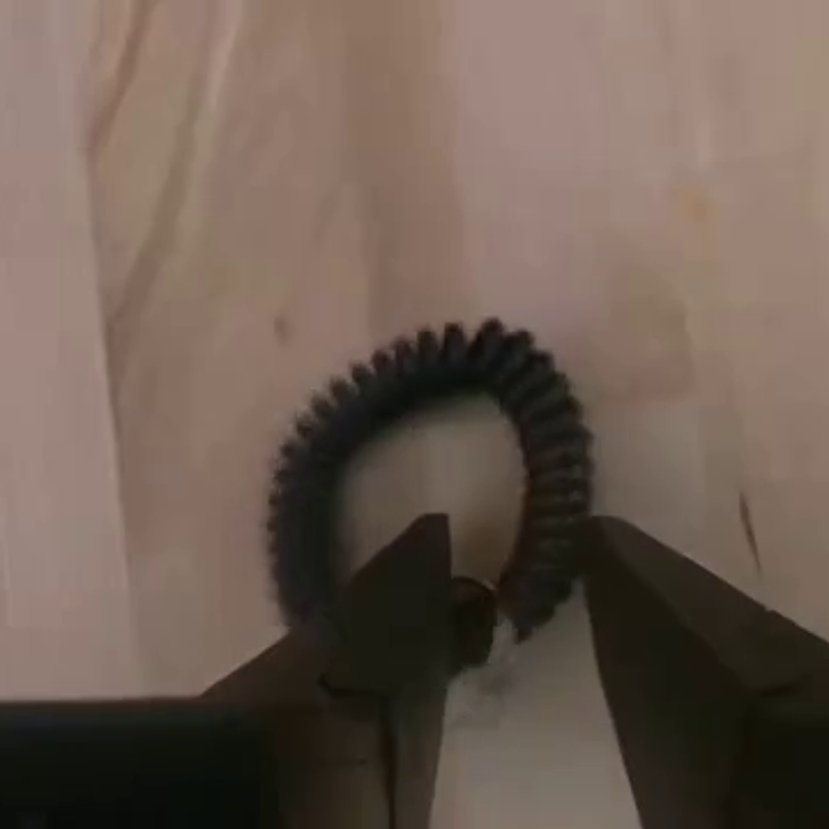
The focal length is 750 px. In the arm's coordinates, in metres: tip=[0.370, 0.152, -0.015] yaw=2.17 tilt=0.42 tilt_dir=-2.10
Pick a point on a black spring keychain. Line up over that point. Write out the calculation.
Black spring keychain: pixel (434, 367)
Where the gripper would land: (527, 546)
Gap right in the image ≈ -0.011 m
Gap up in the image ≈ 0.026 m
Image right, in the arm's axes = (cos(yaw), sin(yaw)) = (cos(2.17), sin(2.17)) = (-0.564, 0.826)
Image up, in the arm's axes = (-sin(yaw), cos(yaw)) = (-0.826, -0.564)
Move = gap right · image right + gap up · image up = -0.011 · (-0.564, 0.826) + 0.026 · (-0.826, -0.564) = (-0.015, -0.024) m
Target = tip + move = (0.370, 0.152) + (-0.015, -0.024) = (0.355, 0.128) m
Length of the move = √((-0.015)² + (-0.024)²) = 0.028 m
Lined up already (within 0.02 m)? 0.028 ≥ 0.02, so no
